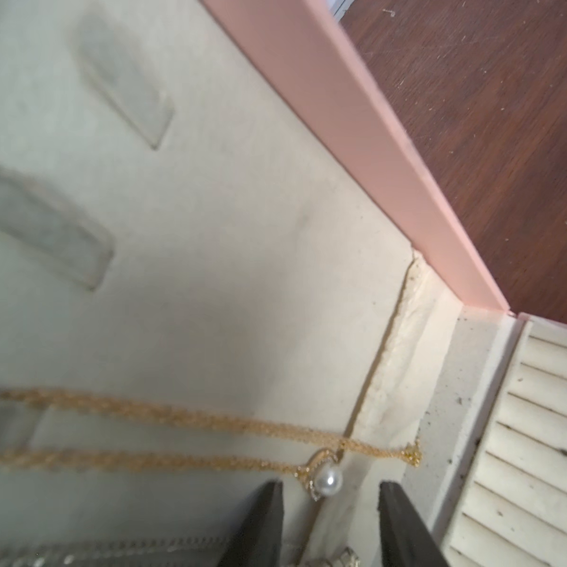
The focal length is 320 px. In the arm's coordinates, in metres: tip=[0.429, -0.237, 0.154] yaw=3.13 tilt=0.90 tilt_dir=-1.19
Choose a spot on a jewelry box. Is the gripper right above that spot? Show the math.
Jewelry box: at (362, 124)
Going straight down, the gripper lands at: (334, 477)
Gap right in the image ~ 0.030 m
Gap up in the image ~ 0.073 m
Image right, in the arm's axes = (cos(yaw), sin(yaw)) = (cos(3.13), sin(3.13)) = (-1.000, 0.012)
Image up, in the arm's axes = (-sin(yaw), cos(yaw)) = (-0.012, -1.000)
Move = gap right * image right + gap up * image up = 0.030 * (-1.000, 0.012) + 0.073 * (-0.012, -1.000) = (-0.031, -0.073) m
Goal = tip + move = (0.429, -0.237) + (-0.031, -0.073) = (0.398, -0.310) m
Length of the move = sqrt((-0.031)**2 + (-0.073)**2) = 0.079 m
Lined up (within 0.02 m)? 0.079 >= 0.02, so no
